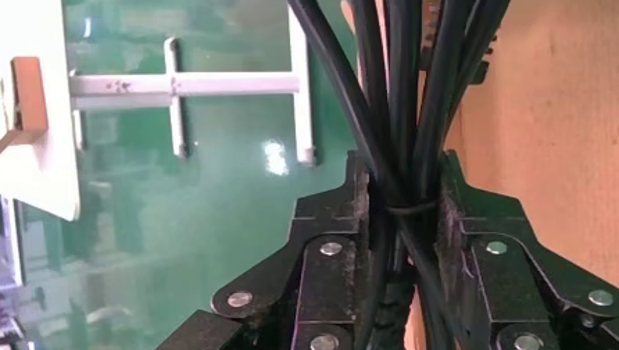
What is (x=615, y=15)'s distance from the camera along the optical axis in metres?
0.298

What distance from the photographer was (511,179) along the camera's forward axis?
0.362 metres

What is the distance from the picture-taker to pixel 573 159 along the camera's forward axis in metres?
0.327

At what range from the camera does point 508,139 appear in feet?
1.186

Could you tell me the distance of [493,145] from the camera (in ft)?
1.216

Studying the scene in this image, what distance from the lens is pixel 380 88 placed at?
0.474 ft

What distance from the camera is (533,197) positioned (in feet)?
1.150

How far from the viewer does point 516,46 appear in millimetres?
349

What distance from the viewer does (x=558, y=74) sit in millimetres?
329
